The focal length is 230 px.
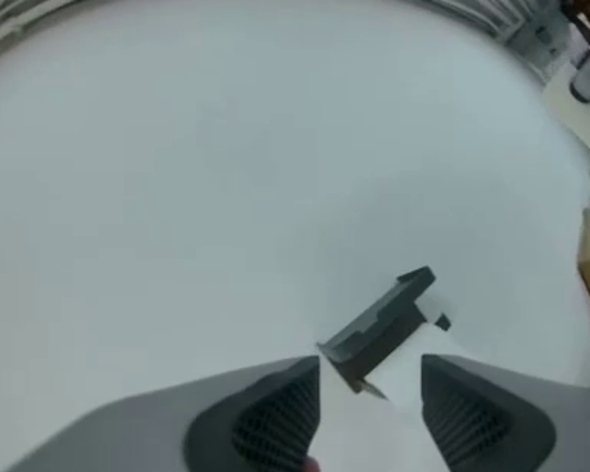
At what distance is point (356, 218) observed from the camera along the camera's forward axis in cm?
36.8

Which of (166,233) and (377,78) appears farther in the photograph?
(377,78)

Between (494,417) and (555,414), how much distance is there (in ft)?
0.066

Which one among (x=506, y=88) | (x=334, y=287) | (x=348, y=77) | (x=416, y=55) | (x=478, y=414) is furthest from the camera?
(x=506, y=88)

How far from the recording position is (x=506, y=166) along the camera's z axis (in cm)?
51.8

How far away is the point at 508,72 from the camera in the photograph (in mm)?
1025

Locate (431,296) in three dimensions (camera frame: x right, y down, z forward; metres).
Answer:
(0.224, 0.104, 0.332)

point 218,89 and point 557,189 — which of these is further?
point 557,189

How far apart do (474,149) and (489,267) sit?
0.371 meters

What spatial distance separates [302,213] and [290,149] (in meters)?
0.127

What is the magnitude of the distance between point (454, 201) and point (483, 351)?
323 millimetres

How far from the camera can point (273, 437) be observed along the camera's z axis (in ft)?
0.255

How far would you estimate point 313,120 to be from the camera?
437 mm

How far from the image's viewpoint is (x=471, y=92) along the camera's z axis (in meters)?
0.661

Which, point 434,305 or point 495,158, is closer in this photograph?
point 434,305

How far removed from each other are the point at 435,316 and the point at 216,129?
49.5 cm

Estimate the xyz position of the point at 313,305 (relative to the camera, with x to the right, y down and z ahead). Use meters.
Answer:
(0.023, 0.095, 0.311)

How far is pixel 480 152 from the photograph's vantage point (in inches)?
20.05

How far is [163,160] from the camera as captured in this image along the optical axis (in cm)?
36.3

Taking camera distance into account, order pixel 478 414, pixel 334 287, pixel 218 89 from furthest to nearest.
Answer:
pixel 218 89 → pixel 334 287 → pixel 478 414

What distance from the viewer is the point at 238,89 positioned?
44.2cm

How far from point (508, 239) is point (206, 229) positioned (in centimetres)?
64.2

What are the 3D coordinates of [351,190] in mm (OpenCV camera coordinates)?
(95, -79, 386)
